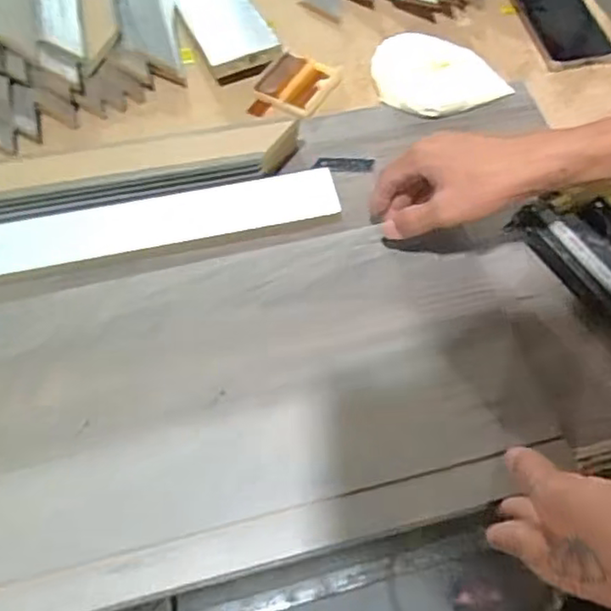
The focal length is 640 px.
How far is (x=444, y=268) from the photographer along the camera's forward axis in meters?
0.517

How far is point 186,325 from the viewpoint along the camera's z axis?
496mm

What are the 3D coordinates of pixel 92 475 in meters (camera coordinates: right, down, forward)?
(-0.140, 0.111, 0.436)

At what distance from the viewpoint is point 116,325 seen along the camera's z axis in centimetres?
49.7

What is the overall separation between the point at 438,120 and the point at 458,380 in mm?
280

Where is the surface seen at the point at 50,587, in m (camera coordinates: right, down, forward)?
(-0.152, 0.167, 0.401)

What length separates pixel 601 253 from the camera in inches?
19.92

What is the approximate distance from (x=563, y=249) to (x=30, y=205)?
435 millimetres

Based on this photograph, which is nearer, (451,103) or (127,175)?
(127,175)

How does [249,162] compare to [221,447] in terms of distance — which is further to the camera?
[249,162]

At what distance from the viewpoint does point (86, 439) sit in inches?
17.67

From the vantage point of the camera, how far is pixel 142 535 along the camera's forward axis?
0.418 metres

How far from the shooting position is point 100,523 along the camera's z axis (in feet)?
1.379

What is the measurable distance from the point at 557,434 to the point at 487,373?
0.061 meters

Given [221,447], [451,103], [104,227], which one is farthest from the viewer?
[451,103]

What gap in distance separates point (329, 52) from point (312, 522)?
0.492m

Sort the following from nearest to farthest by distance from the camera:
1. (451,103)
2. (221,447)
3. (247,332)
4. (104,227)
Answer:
(221,447)
(247,332)
(104,227)
(451,103)

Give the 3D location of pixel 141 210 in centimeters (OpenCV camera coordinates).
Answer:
(-14.2, -8.3, 55.3)

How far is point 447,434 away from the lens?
44.7cm

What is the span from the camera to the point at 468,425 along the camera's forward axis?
0.450 m

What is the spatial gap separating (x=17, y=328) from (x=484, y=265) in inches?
14.63

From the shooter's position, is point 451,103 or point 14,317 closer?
point 14,317

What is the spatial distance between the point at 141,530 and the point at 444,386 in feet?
0.736
